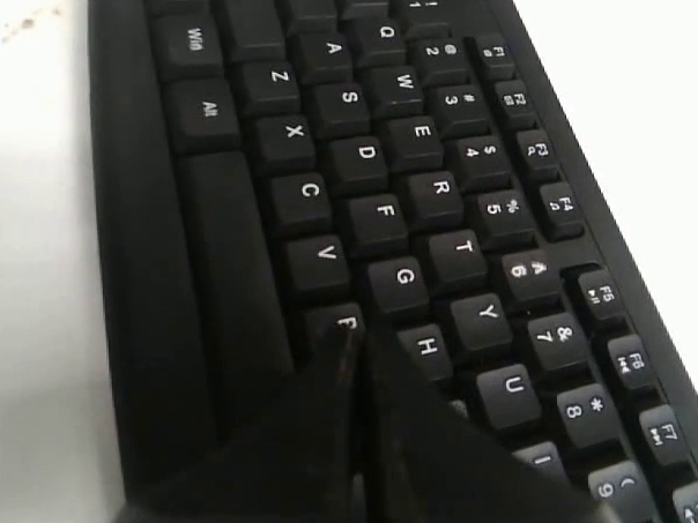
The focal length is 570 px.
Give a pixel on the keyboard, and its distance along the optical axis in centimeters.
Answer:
(365,155), 16.0 centimeters

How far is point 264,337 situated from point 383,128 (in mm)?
72

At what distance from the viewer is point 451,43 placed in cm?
18.4

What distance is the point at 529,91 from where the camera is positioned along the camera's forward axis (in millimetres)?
187

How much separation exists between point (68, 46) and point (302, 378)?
0.14m

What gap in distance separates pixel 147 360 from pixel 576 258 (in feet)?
0.39

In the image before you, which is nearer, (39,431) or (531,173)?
(39,431)

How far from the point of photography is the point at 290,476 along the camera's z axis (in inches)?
2.46

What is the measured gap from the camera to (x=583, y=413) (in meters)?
0.14

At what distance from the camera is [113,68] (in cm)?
15.8

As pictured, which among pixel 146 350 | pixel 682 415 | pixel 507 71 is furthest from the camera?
pixel 507 71

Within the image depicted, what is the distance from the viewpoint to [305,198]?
0.15 meters

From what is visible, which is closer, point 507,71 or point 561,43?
point 507,71

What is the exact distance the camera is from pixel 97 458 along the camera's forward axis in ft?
0.44

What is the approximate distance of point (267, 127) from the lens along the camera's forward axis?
156mm

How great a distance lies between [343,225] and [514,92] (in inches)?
3.03

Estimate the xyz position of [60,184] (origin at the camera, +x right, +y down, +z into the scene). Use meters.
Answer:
(-0.079, -0.021, 0.156)

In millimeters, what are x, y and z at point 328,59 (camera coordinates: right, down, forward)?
(-6, -61, 170)
